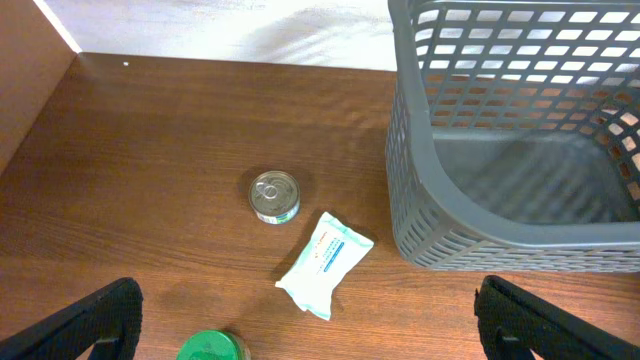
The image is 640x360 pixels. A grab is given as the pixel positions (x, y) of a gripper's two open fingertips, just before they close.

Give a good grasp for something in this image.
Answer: [[297, 248], [350, 282]]

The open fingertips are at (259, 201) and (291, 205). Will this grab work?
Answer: No

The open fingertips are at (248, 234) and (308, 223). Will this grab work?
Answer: No

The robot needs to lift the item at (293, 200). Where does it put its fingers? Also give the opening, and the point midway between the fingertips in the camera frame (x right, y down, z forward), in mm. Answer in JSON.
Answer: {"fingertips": [[247, 208], [304, 194]], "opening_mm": 90, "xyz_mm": [-69, 32, 504]}

